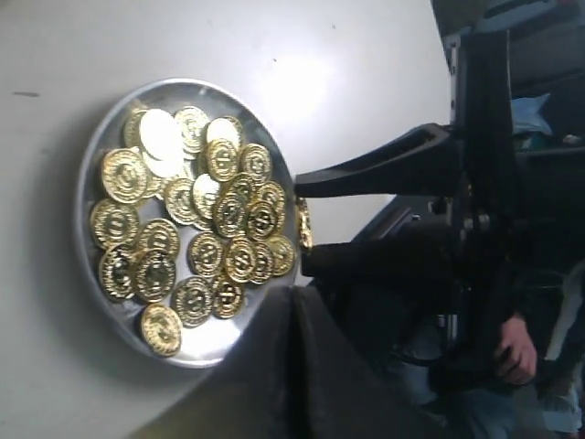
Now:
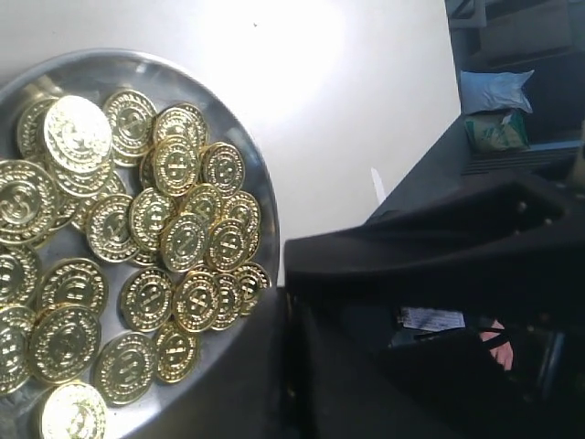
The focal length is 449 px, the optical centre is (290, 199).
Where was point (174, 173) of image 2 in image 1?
[221, 164]
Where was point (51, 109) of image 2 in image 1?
[143, 117]
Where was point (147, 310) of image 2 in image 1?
[206, 261]
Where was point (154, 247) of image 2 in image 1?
[209, 216]
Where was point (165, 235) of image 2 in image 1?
[217, 208]
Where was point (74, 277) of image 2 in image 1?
[158, 231]
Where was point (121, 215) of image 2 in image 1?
[187, 191]
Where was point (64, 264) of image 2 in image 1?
[152, 222]
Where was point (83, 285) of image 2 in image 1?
[164, 237]
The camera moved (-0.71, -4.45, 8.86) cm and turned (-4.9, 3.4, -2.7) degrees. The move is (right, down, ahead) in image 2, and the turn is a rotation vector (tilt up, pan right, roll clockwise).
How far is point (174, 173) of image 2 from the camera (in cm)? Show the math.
Match in image 1: (221, 164)
Lens distortion: small
Corrected for the turn = (221, 164) rotated by (4.9, -3.4, 2.7) degrees = (195, 120)
Parallax in y = 120 − 173 = -53 px
Pixels from centre = 120 − 199 = -79 px
Depth = (focal length × move down − pixels from centre × move ahead) ÷ parallax = (449 × (-4.45) − (-79) × 8.86) ÷ (-53) = (-1998.05 − (-699.94)) ÷ (-53) = -1298.11 ÷ (-53) = 24.5 cm
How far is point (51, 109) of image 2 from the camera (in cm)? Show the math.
Match in image 1: (143, 117)
Lens distortion: small
Corrected for the turn = (143, 117) rotated by (4.9, -3.4, 2.7) degrees = (115, 67)
Parallax in x = 115 − 51 = 64 px
Pixels from centre = 115 − 290 = -175 px
Depth = (focal length × move right − pixels from centre × move ahead) ÷ parallax = (449 × (-0.71) − (-175) × 8.86) ÷ 64 = (-318.79 − (-1550.5)) ÷ 64 = 1231.71 ÷ 64 = 19.2 cm
